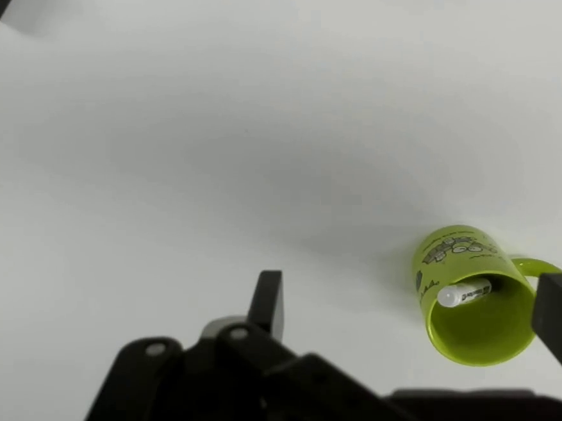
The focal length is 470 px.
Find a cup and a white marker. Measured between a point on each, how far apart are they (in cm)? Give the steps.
Cup: at (479, 330), depth ~ 39.5 cm
White marker: at (464, 292), depth ~ 33.8 cm
Offset in the image plane ~ 4.9 cm
Depth offset = 39.5 - 33.8 = 5.7 cm
Distance = sqrt(offset in the image plane**2 + depth offset**2) = sqrt(4.9**2 + 5.7**2) = 7.5 cm
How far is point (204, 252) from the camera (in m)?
0.45
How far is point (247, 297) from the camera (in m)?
0.47
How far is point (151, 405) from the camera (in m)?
0.09
